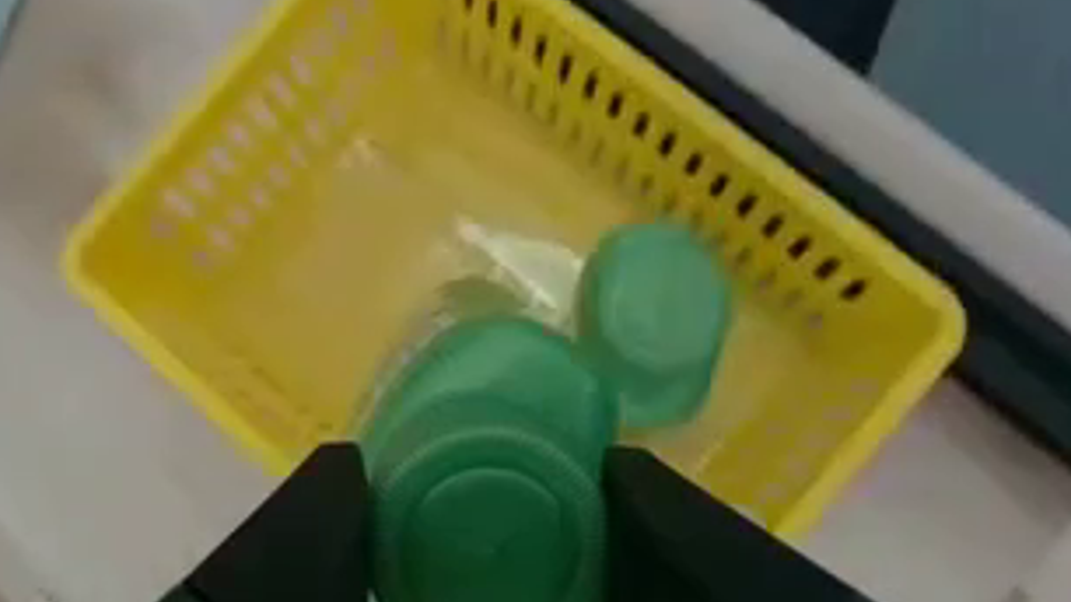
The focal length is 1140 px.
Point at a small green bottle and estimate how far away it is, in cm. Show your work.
Pixel: (488, 432)
Edge pixels: (376, 491), (600, 491)
Span in the image = 600 - 376 = 224 px
True span ≈ 1.9 cm
Depth = focal length × true span / span in the image = 1140 × 1.9 / 224 = 9.7 cm
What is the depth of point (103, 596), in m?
0.288
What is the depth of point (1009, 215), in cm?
26.6
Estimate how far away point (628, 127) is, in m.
0.250
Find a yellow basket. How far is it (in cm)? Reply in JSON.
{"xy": [425, 117], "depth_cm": 29.3}
